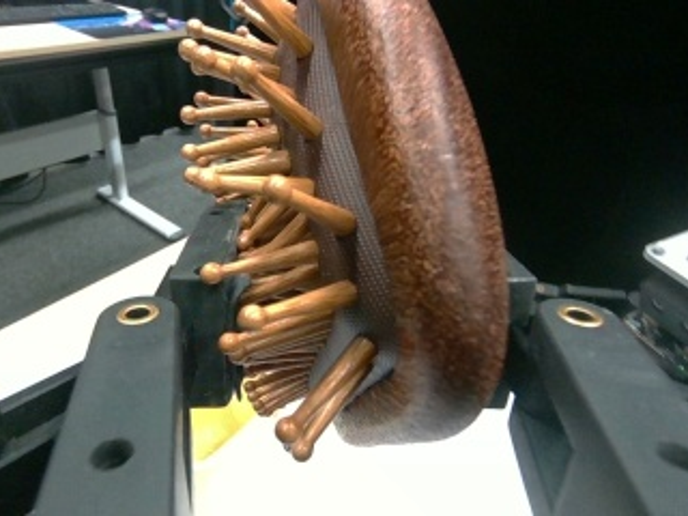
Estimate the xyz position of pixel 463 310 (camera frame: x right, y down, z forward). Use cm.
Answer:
(1.6, 0.7, 6.5)

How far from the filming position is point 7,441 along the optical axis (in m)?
0.061

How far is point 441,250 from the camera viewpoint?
0.065m

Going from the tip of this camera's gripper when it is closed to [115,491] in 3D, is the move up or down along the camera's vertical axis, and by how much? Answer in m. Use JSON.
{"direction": "down", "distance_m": 0.017}

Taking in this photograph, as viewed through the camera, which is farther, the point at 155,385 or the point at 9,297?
the point at 9,297

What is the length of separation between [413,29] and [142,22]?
1.494 meters

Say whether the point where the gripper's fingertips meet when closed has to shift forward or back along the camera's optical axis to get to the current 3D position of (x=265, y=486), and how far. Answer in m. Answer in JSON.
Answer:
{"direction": "forward", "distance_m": 0.226}

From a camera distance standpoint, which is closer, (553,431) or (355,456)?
(553,431)

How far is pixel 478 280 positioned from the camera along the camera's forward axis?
0.065m

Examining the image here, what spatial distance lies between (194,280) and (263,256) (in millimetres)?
14

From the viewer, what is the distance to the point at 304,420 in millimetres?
76

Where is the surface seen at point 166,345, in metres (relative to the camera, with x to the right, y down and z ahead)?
(-0.026, 0.013, 0.067)

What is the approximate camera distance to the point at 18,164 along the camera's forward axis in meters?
1.440

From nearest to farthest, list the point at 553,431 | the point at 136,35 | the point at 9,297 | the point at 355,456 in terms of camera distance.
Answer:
the point at 553,431, the point at 355,456, the point at 136,35, the point at 9,297

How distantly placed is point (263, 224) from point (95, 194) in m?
2.120

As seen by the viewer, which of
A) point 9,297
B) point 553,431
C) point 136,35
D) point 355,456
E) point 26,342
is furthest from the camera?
point 9,297

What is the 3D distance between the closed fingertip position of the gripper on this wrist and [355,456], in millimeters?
299

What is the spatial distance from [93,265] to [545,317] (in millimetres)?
1698

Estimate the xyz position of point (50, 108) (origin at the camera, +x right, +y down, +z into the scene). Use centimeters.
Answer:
(-114.2, -58.3, 169.2)

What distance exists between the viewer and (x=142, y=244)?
5.456 feet

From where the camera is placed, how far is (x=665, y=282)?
10.76 inches

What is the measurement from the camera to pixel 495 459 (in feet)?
1.283

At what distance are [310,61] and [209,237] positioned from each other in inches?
1.61

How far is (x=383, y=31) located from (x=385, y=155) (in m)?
0.019

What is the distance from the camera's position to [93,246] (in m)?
1.612

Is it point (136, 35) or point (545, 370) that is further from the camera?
point (136, 35)

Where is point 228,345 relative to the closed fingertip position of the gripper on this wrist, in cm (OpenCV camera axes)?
(-2.0, 0.9, -3.0)
